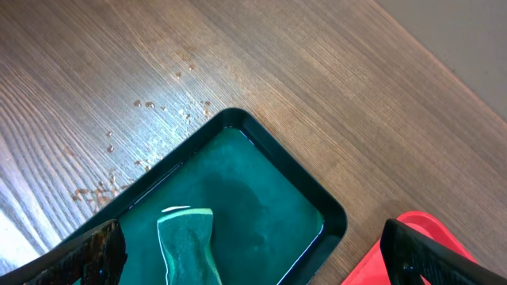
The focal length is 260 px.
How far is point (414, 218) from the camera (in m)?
0.324
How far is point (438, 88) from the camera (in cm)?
41.7
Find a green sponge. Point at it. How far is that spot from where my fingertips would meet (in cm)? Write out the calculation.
Where the fingertips would meet: at (251, 234), depth: about 9.5 cm
Green sponge: at (184, 226), depth: about 25.5 cm
Forward = object depth - fingertip depth = 25.5 - 9.5 = 16.0 cm
Right of the fingertips: about -6.8 cm
Down from the fingertips: about 4.9 cm
Straight-line distance = sqrt(forward^2 + right^2 + down^2) = sqrt(16.0^2 + (-6.8)^2 + 4.9^2) = 18.1 cm
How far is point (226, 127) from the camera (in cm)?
32.0
